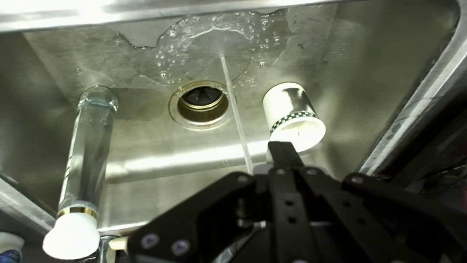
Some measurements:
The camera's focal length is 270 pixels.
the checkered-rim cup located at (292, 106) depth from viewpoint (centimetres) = 40
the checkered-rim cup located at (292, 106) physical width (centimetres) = 8
